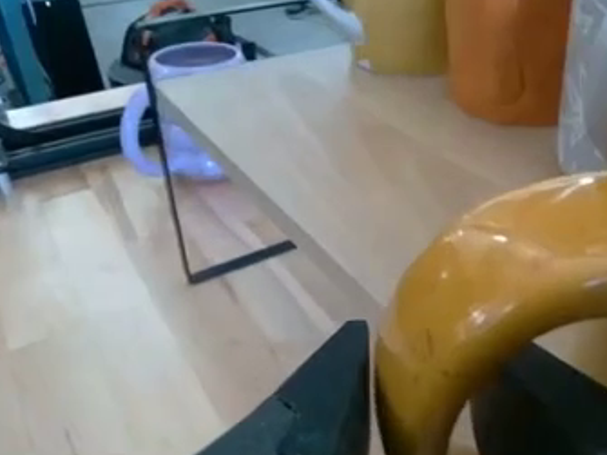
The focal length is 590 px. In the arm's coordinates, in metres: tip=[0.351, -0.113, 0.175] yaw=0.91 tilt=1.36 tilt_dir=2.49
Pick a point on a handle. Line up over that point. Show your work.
Handle: at (537, 283)
Where the gripper would land: (412, 359)
Error right in the picture ≈ 0.015 m
Error up in the picture ≈ -0.018 m (as if seen from straight overhead; perspective puts the point's pixel above the landing spot)
Picture right, in the arm's axes = (cos(yaw), sin(yaw)) = (cos(0.91), sin(0.91)) = (0.614, 0.790)
Picture up, in the arm's axes = (-sin(yaw), cos(yaw)) = (-0.790, 0.614)
Move = error right × picture right + error up × picture up = 0.015 × (0.614, 0.790) + (-0.018) × (-0.790, 0.614) = (0.023, 0.001) m
Target = tip + move = (0.351, -0.113) + (0.023, 0.001) = (0.374, -0.112) m
Length of the move = √(0.023² + 0.001²) = 0.023 m
Lined up before moving (within 0.02 m)? 0.023 ≥ 0.02, so no
